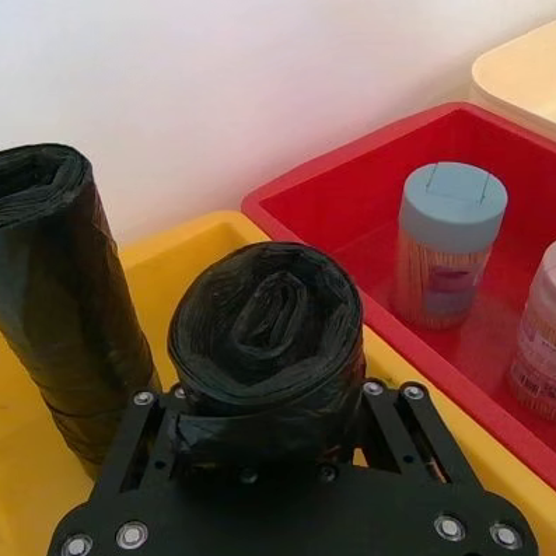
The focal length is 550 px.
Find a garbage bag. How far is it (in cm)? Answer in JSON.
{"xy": [17, 217], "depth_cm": 15.0}
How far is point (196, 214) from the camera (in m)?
0.325
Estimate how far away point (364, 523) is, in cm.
10.3
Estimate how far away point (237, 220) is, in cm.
28.8
